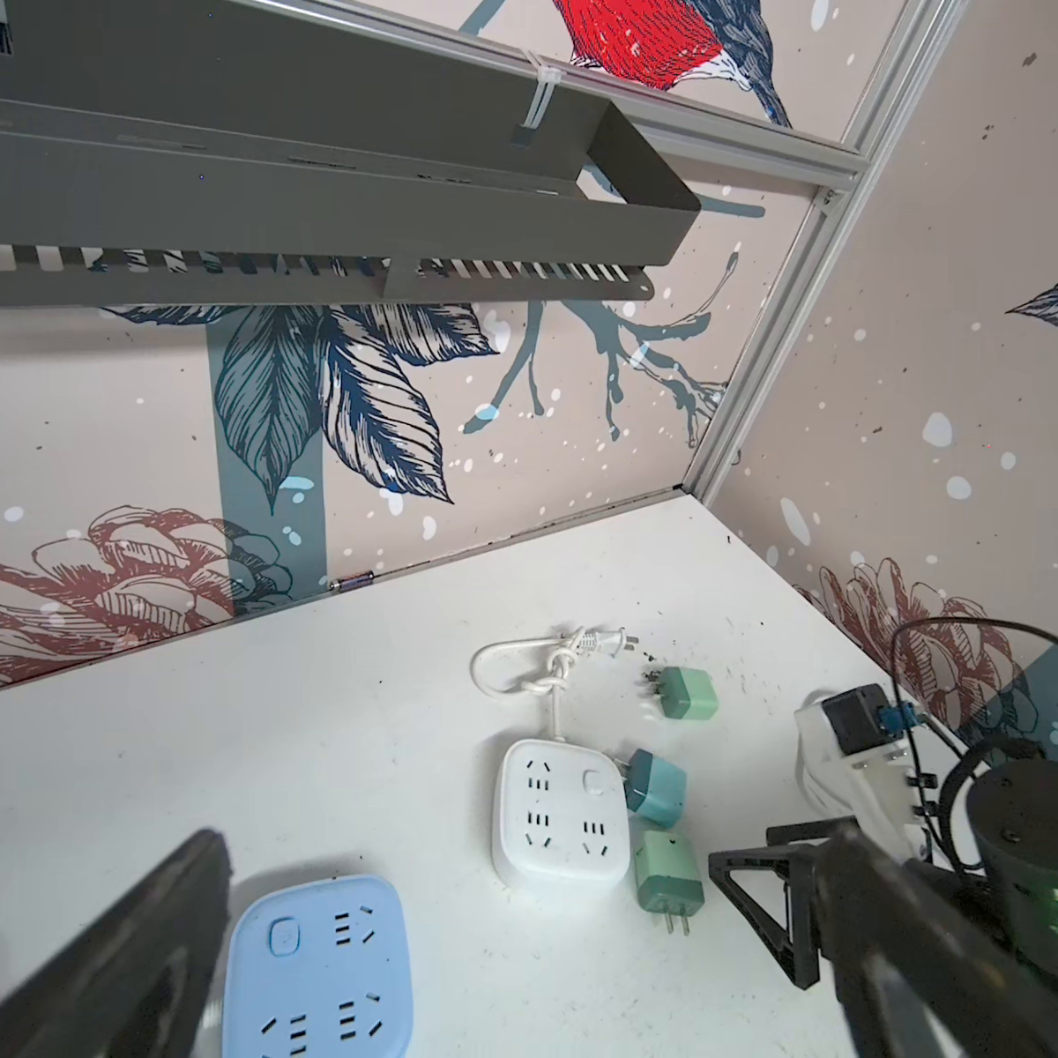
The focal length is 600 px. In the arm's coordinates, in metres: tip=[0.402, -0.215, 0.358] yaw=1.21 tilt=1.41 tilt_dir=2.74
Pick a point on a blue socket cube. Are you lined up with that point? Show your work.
Blue socket cube: at (321, 971)
Where the gripper would land if it went straight down: below the image
Gap right in the image: about -0.040 m
Gap up in the image: about 0.085 m
Image right, in the arm's axes = (cos(yaw), sin(yaw)) = (cos(1.21), sin(1.21)) = (0.353, 0.936)
Image up, in the arm's axes = (-sin(yaw), cos(yaw)) = (-0.936, 0.353)
Move = gap right * image right + gap up * image up = -0.040 * (0.353, 0.936) + 0.085 * (-0.936, 0.353) = (-0.094, -0.007) m
Target = tip + move = (0.402, -0.215) + (-0.094, -0.007) = (0.308, -0.222) m
Distance to move = sqrt((-0.094)^2 + (-0.007)^2) = 0.094 m
Lined up (within 0.02 m)? 0.094 >= 0.02, so no
